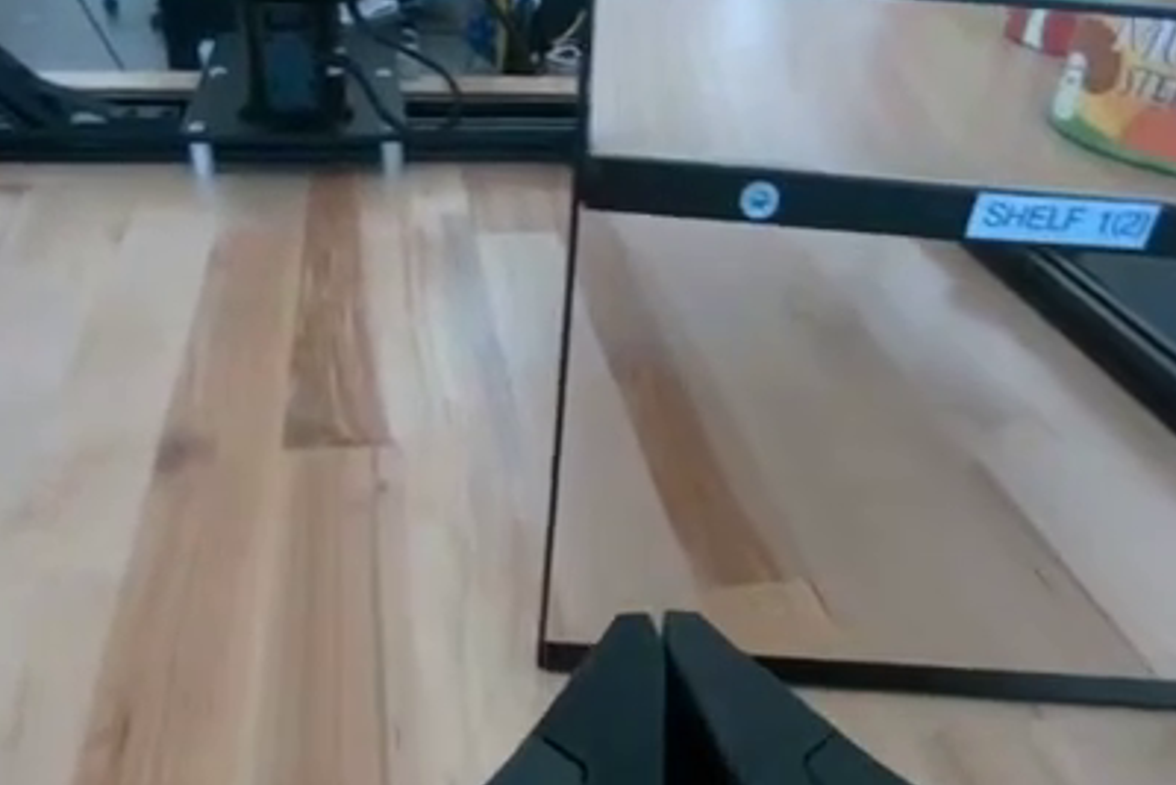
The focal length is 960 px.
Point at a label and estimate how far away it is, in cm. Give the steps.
Position in the image: (1018, 216)
Edges: (972, 215), (1154, 227)
Size in pixels = √((1154 − 972)² + (227 − 215)²) = 182 px
Real size ≈ 3.6 cm
Distance = focal length × real size ÷ size in pixels = 960 × 3.6 ÷ 182 = 19.0 cm
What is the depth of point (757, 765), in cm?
6.9
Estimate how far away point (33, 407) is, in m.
0.358
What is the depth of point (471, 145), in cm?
57.5
